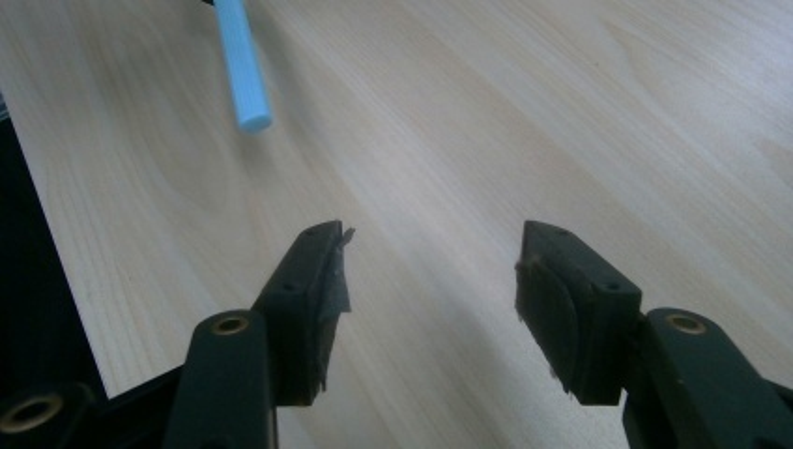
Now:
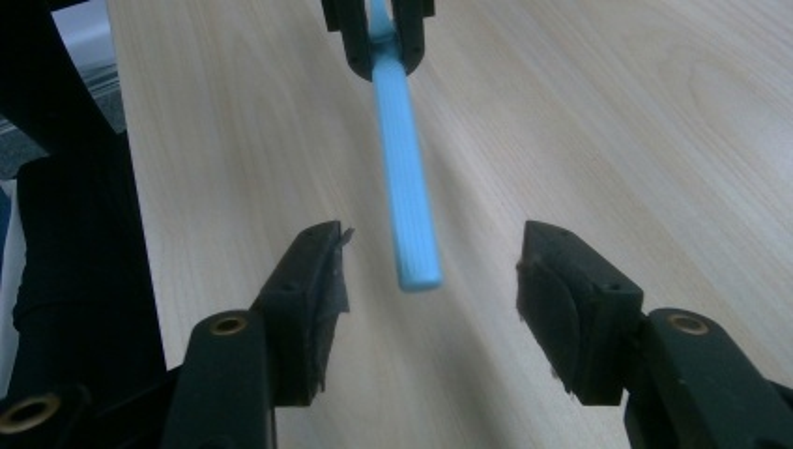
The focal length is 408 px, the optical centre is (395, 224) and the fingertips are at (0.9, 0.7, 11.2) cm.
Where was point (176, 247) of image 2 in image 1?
[61, 173]
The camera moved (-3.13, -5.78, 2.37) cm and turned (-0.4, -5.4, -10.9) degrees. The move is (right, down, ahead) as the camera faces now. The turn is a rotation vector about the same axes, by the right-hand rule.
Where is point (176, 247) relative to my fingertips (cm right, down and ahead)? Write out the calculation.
In image 1: (61, 173)
Lens distortion: small
Corrected for the turn = (61, 173) rotated by (0.4, 5.4, 10.9) degrees = (135, 119)
Shift in y = 119 - 247 = -128 px
Pixels from centre = 119 - 224 = -105 px
Depth = (focal length * move down - pixels from centre * move ahead) / shift = (408 * (-5.78) - (-105) * 2.37) / (-128) = (-2358.24 - (-248.85)) / (-128) = -2109.39 / (-128) = 16.5 cm
Right of the camera = (x - centre x) * depth / focal length = (176 - 395) * 16.5 / 408 = -8.9 cm
Down from the camera = (y - centre y) * depth / focal length = (247 - 224) * 16.5 / 408 = 0.9 cm
Offset = (right, down, depth) - fingertips = (-8.9, 0.9, 16.5) - (0.9, 0.7, 11.2) = (-9.8, 0.2, 5.3) cm
Is that point where the fingertips would close? no
